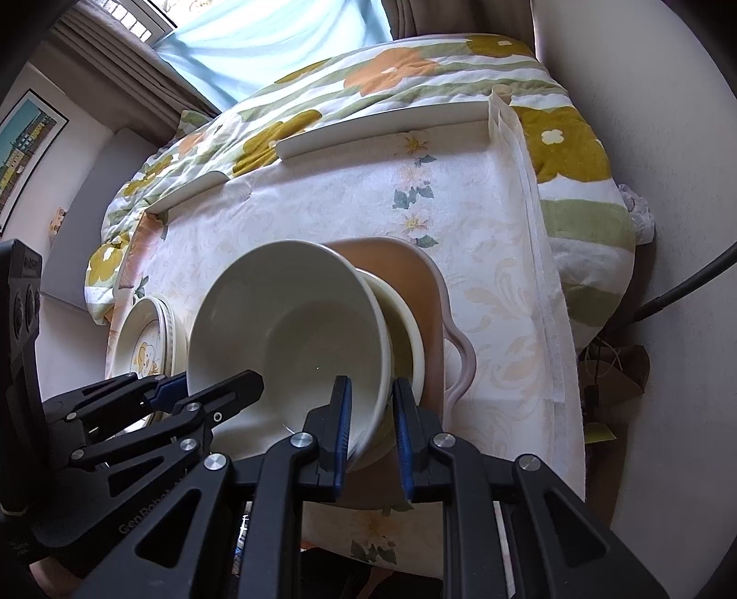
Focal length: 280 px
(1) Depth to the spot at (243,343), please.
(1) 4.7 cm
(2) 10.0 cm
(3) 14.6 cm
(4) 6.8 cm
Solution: 3
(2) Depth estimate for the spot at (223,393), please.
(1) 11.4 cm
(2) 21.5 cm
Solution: 1
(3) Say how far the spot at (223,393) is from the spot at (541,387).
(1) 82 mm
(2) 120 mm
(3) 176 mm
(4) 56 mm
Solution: 3
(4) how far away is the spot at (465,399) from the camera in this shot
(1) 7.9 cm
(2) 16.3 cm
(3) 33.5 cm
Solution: 2
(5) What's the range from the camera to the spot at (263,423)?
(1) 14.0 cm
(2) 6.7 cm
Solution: 1
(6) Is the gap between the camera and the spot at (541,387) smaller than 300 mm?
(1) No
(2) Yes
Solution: 2
